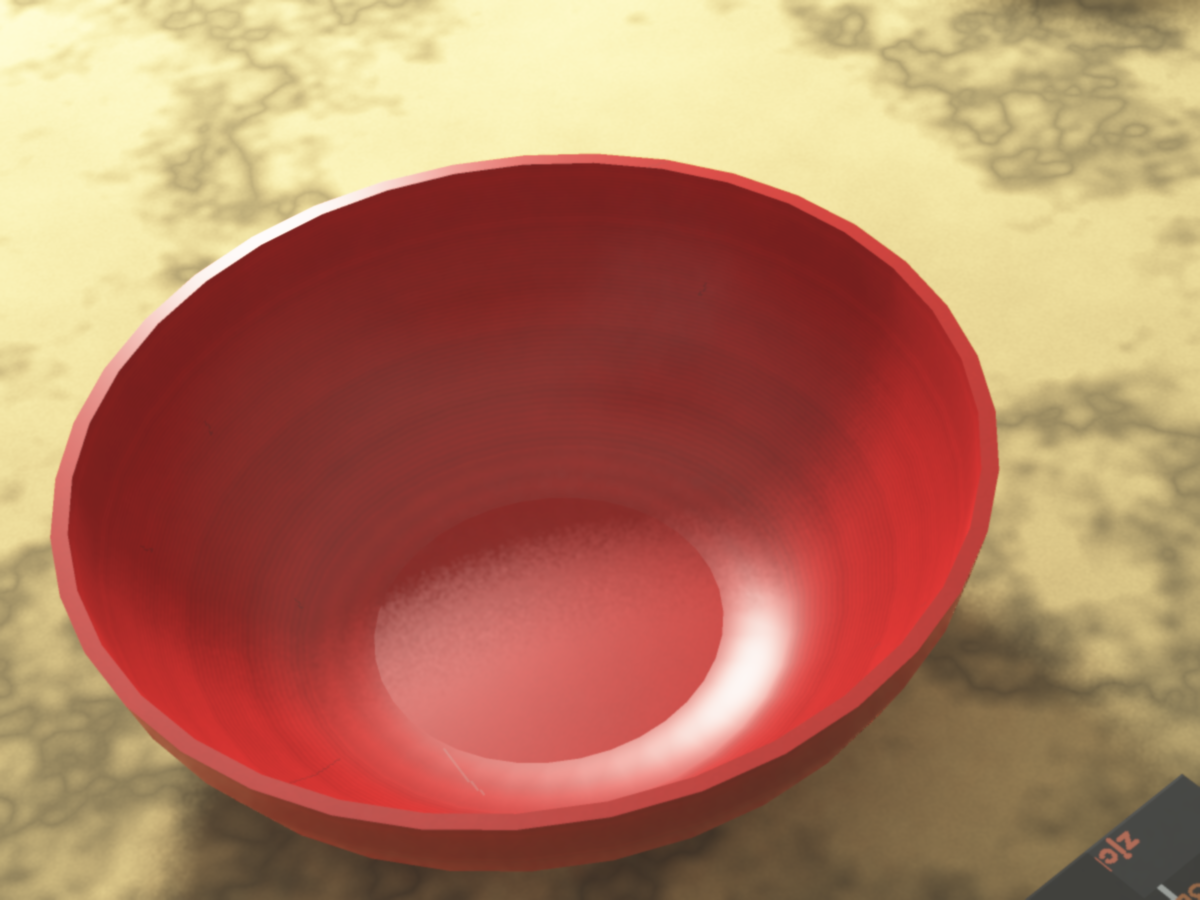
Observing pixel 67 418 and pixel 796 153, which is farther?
pixel 796 153

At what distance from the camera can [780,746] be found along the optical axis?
1.203ft

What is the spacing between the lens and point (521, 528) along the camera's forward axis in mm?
470

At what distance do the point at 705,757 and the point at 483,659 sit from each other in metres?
0.05

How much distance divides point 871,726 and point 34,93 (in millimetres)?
285

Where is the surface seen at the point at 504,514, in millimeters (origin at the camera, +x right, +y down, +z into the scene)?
(-19, 13, 473)

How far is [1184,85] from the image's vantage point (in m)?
0.56

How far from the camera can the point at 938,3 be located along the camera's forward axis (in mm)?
590

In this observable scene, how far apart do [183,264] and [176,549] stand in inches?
4.58

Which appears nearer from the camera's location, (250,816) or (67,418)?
(250,816)

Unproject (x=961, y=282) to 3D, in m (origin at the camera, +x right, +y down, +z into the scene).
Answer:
(0.078, -0.036, 0.516)

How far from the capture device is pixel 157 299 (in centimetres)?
53.5

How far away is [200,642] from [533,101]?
19.2 cm

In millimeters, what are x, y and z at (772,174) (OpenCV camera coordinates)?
(39, -63, 548)

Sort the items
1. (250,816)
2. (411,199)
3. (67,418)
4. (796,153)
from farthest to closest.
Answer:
(796,153) → (67,418) → (411,199) → (250,816)

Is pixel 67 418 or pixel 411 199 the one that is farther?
pixel 67 418

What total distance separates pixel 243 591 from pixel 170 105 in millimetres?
180

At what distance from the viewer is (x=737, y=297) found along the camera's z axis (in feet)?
1.55

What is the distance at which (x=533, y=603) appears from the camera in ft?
1.49

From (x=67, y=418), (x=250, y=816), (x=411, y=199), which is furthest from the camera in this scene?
(x=67, y=418)

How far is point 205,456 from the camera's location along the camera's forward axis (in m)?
0.46

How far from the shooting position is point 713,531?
464 millimetres

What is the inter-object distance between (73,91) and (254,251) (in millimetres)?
155
